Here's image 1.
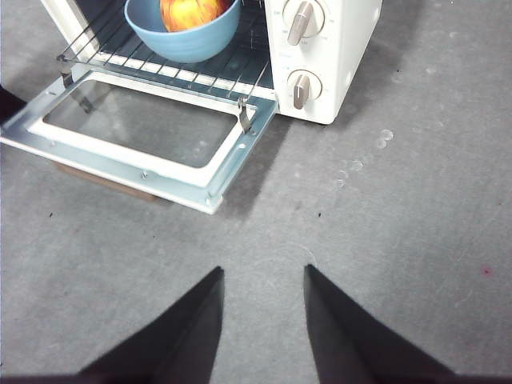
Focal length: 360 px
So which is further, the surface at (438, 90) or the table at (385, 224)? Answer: surface at (438, 90)
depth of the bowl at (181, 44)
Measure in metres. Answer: 0.345
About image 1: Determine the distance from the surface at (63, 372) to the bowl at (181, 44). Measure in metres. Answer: 0.316
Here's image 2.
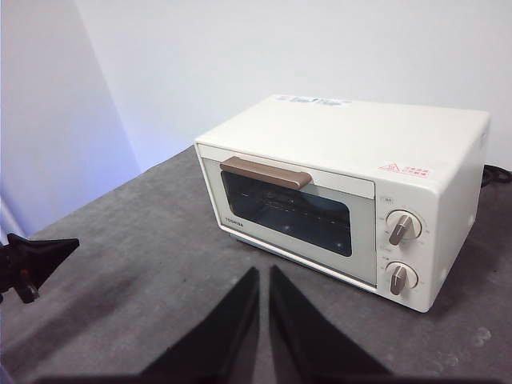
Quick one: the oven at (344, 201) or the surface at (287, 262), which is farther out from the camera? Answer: surface at (287, 262)
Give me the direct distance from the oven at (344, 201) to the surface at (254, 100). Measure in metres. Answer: 0.604
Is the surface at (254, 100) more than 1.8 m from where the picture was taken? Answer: no
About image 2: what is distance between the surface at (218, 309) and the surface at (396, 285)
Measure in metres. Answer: 0.369
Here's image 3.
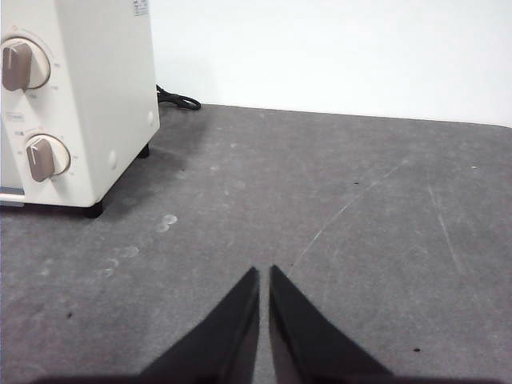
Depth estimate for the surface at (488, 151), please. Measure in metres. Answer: 0.596
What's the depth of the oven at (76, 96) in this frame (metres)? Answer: 0.282
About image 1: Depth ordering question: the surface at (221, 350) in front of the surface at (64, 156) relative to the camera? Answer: yes
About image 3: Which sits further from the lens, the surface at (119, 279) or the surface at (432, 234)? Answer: surface at (432, 234)
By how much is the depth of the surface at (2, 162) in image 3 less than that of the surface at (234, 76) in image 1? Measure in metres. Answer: 0.115
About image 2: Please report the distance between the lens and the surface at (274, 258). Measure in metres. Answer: 0.594
